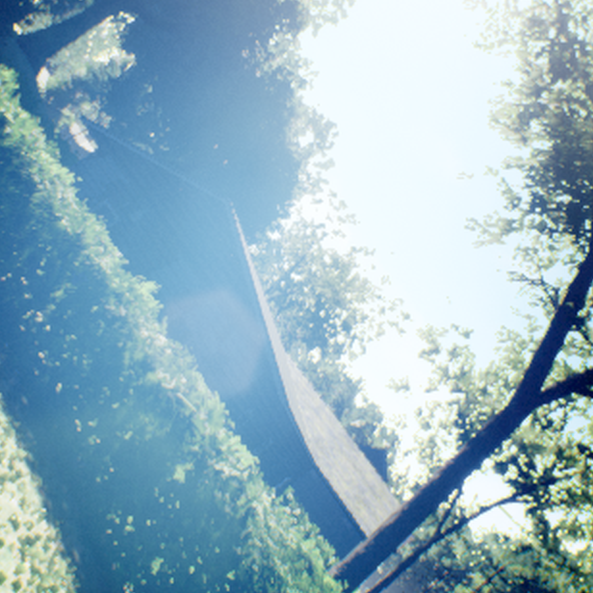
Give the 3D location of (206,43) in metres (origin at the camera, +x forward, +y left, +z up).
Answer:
(45.13, 6.97, 19.60)

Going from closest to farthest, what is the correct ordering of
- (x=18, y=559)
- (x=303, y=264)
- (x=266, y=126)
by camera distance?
(x=18, y=559) → (x=266, y=126) → (x=303, y=264)

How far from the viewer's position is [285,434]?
25467 millimetres

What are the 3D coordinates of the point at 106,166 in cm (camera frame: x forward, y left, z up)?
(2093, 668, 463)

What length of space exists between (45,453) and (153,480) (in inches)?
64.2

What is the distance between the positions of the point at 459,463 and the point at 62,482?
10129 mm

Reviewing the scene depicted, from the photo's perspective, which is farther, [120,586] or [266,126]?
[266,126]

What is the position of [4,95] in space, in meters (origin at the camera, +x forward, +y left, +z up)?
(13.21, 6.60, 4.57)

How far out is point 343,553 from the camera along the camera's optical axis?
57116mm

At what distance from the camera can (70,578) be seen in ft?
25.1

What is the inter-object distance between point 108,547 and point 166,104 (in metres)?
51.7

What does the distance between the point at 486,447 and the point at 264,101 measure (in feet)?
134

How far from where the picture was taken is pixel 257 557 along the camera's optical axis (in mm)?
8887

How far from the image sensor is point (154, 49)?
51166mm

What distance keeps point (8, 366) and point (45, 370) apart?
0.72 metres

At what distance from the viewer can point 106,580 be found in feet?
29.4

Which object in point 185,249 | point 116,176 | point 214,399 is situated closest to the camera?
point 214,399

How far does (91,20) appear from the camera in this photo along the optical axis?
48878mm

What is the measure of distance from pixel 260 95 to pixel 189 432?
47096 millimetres

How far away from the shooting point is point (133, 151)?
67.0ft

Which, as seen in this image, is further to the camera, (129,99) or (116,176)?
(129,99)

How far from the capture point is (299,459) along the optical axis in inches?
1247

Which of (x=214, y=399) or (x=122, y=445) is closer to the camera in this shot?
(x=122, y=445)
